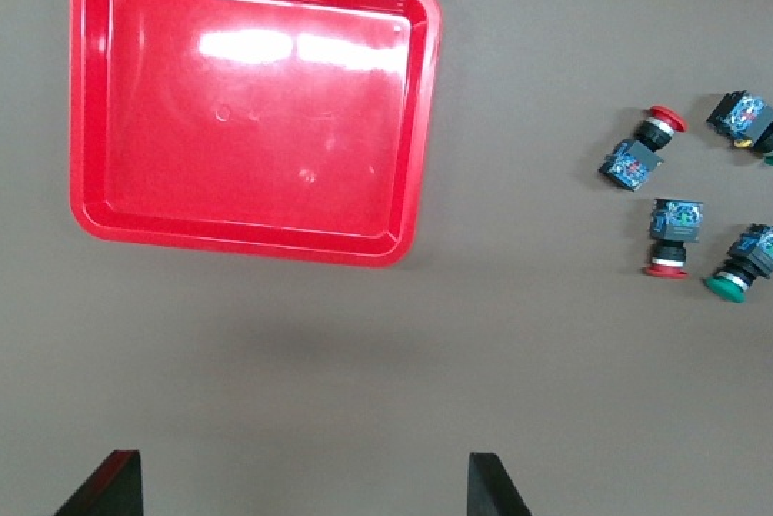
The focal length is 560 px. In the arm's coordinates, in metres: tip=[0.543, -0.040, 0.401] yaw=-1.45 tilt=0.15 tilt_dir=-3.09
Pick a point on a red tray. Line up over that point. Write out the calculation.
Red tray: pixel (249, 97)
Where the gripper would land: (335, 220)
Gap right in the image ≈ -0.079 m
Gap up in the image ≈ 0.120 m
Image right, in the arm's axes = (cos(yaw), sin(yaw)) = (cos(-1.45), sin(-1.45)) = (0.121, -0.993)
Image up, in the arm's axes = (-sin(yaw), cos(yaw)) = (0.993, 0.121)
Move = gap right × image right + gap up × image up = -0.079 × (0.121, -0.993) + 0.120 × (0.993, 0.121) = (0.110, 0.093) m
Goal = tip + move = (0.543, -0.040) + (0.110, 0.093) = (0.653, 0.053) m
Distance to move = √(0.110² + 0.093²) = 0.144 m
Lined up before moving (within 0.02 m)? 0.144 ≥ 0.02, so no
